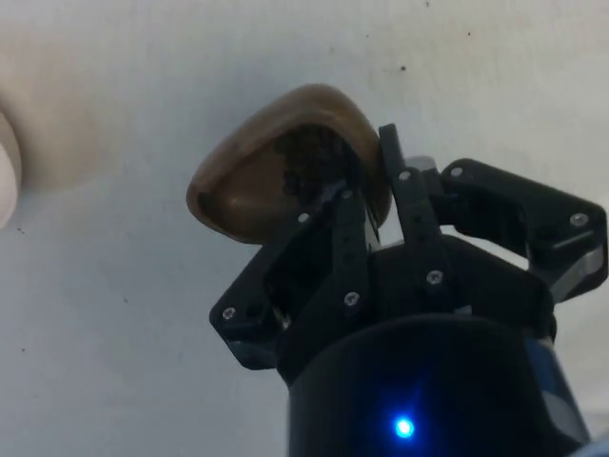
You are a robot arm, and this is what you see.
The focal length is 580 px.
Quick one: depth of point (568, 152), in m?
From where the picture was taken, point (568, 152) is about 0.424 m away.
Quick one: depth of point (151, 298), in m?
From where the picture was taken, point (151, 298) is about 0.494 m away.
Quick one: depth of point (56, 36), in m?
From where the picture was taken, point (56, 36) is about 0.352 m away.
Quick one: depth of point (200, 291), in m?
From where the picture was taken, point (200, 291) is about 0.492 m away.
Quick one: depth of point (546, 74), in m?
From where the picture was taken, point (546, 74) is about 0.385 m away.
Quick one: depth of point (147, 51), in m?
From where the picture was taken, point (147, 51) is about 0.361 m away.
